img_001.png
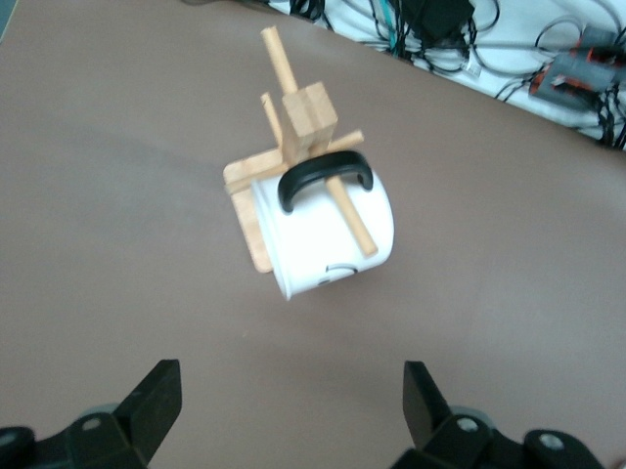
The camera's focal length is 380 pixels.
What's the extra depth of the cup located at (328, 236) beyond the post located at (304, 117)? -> Around 3.7 centimetres deeper.
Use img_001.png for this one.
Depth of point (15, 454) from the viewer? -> The camera is 9.4 centimetres from point (15, 454).
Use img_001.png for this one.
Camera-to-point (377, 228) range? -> Depth: 25.9 centimetres.
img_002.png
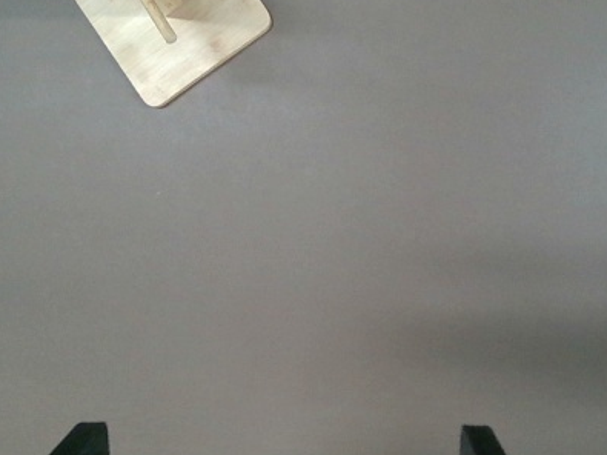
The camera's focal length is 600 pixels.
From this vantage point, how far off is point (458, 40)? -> 61.1 centimetres from the camera.
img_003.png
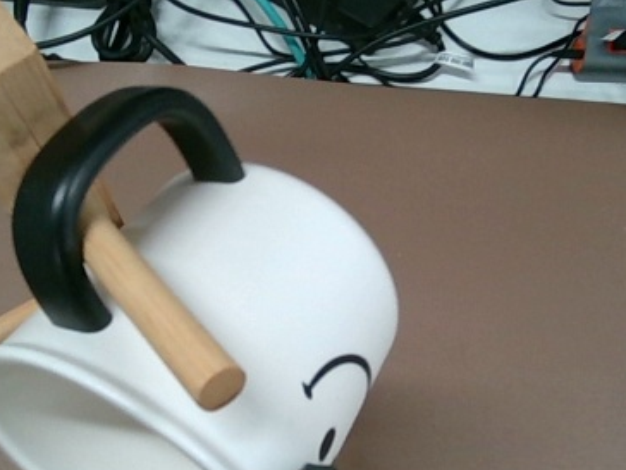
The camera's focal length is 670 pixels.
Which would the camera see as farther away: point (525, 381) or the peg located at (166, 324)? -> That's point (525, 381).
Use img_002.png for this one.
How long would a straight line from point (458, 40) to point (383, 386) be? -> Looks like 37.8 centimetres.
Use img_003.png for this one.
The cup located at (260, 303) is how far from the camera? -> I'd say 15.0 centimetres.
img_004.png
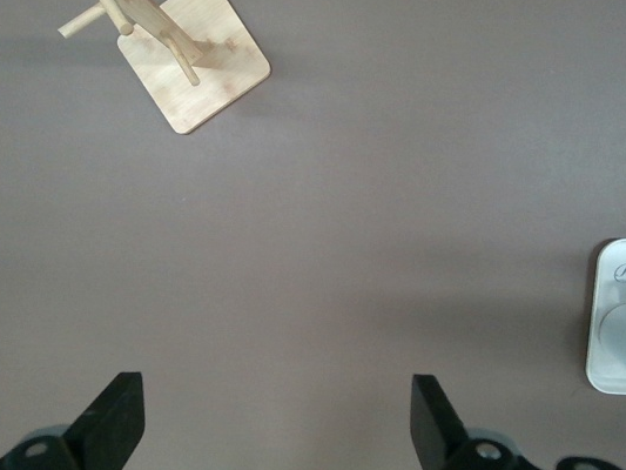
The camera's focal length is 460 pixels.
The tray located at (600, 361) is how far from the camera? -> Approximately 64.6 centimetres.
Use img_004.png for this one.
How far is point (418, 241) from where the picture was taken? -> It's roughly 64.3 centimetres from the lens.
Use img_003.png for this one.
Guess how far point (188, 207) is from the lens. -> 16.7 centimetres, roughly.
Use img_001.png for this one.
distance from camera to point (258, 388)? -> Approximately 52.8 centimetres.
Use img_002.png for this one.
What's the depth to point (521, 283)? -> I'd say 63.1 centimetres.
